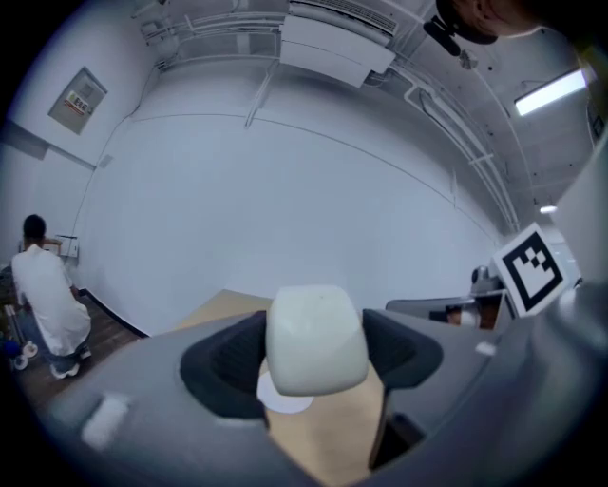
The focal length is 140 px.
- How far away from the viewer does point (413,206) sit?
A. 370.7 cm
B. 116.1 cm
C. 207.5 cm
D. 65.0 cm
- B
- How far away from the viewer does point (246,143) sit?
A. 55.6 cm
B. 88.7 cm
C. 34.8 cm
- B
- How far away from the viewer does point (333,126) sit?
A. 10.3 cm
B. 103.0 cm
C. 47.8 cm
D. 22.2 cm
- B
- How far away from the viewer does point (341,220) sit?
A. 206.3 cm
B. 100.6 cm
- B
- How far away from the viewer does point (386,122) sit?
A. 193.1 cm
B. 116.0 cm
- B
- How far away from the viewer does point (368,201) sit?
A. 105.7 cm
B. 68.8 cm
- A
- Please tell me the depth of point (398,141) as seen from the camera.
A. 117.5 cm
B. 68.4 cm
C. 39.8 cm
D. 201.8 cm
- A
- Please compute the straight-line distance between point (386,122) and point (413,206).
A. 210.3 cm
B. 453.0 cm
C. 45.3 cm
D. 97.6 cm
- D
